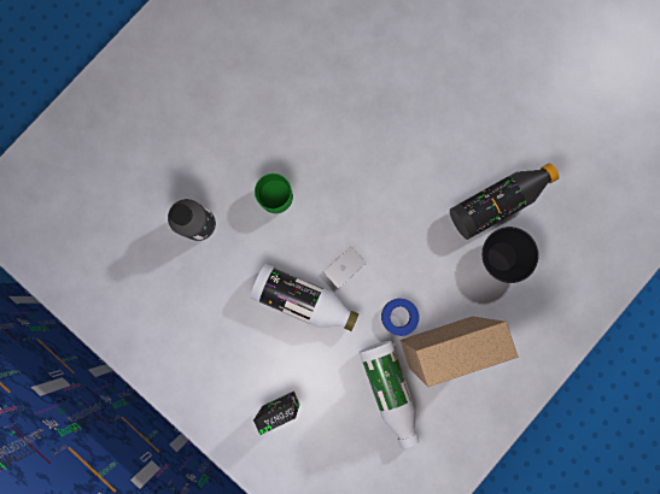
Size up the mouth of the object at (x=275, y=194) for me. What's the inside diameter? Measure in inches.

2.1 in.

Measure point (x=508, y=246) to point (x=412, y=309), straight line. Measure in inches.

7.4 in.

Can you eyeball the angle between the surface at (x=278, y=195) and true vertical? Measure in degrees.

90 deg.

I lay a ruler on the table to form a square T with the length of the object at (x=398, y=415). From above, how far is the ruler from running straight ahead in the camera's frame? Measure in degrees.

70 deg.

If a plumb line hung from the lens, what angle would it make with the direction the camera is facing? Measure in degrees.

5 deg.

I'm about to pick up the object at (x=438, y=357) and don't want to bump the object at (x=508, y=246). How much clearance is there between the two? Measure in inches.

2.5 in.

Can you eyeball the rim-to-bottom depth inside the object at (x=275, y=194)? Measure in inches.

1.8 in.

